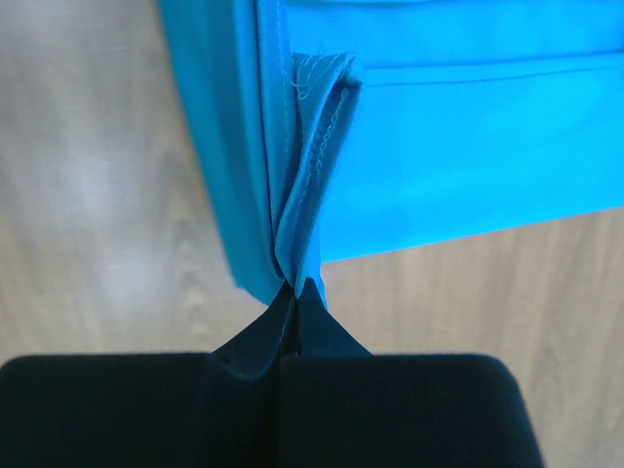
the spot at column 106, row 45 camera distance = 0.161 meters.
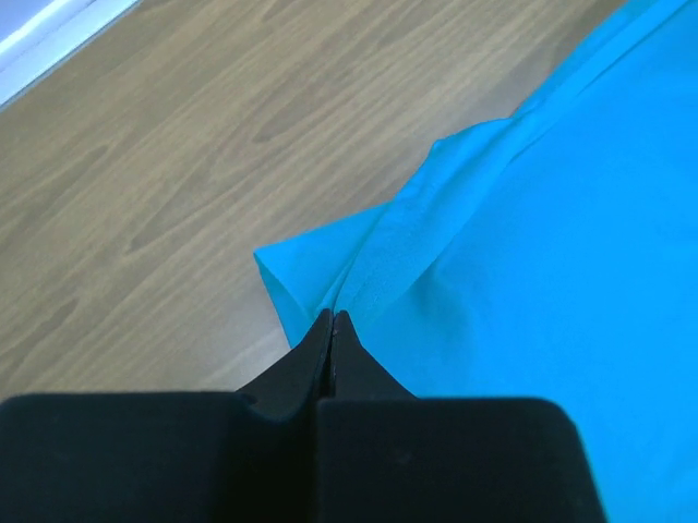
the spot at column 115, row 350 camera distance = 0.305 meters.
